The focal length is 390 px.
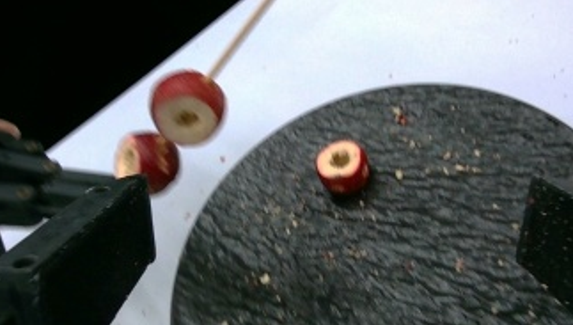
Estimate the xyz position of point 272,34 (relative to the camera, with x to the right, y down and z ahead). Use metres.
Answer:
(-0.016, -0.144, 0.432)

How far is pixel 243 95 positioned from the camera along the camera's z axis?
14.39 inches

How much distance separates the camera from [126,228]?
0.270ft

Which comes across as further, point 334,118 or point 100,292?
point 334,118

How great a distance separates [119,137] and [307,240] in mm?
288

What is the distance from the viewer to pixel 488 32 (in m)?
0.27

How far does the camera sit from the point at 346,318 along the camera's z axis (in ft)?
0.56

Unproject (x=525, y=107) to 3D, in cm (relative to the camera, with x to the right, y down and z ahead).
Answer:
(12.0, -2.7, 18.7)

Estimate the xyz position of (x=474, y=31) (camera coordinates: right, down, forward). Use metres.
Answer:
(0.141, -0.099, 0.282)

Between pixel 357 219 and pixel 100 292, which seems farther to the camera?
pixel 357 219

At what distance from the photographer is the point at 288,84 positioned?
345 millimetres

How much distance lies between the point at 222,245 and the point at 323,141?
89mm

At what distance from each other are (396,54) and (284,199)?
0.16m

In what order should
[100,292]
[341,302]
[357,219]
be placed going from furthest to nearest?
[357,219] → [341,302] → [100,292]

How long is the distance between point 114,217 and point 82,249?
11 mm

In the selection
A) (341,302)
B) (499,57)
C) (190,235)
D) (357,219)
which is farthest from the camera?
(499,57)

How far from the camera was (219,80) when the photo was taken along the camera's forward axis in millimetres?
410

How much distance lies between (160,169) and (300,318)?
0.305 ft

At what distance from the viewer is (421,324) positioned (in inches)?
6.09

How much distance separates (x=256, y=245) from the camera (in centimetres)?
21.7

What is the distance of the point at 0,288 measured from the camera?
2.26 inches

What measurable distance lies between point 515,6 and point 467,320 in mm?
245

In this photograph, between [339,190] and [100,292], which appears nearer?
[100,292]
